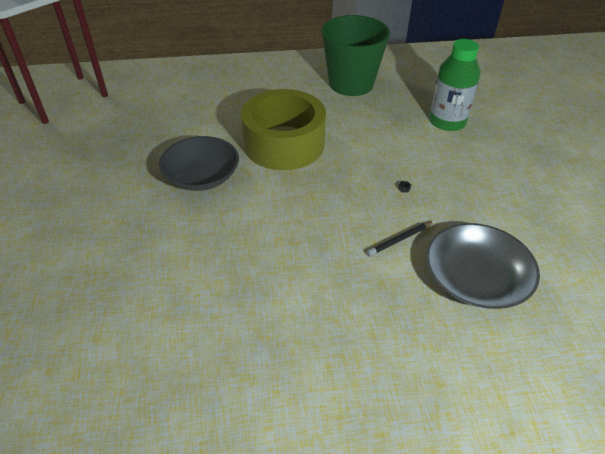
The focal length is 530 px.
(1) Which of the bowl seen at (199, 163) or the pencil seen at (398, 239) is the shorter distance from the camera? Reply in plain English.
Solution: In the comparison between the bowl seen at (199, 163) and the pencil seen at (398, 239), the closer to the camera is the pencil.
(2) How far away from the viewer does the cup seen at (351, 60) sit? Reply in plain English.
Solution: The cup seen at (351, 60) sits 70.4 cm from the camera.
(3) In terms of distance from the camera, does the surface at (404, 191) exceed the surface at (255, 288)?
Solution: Yes.
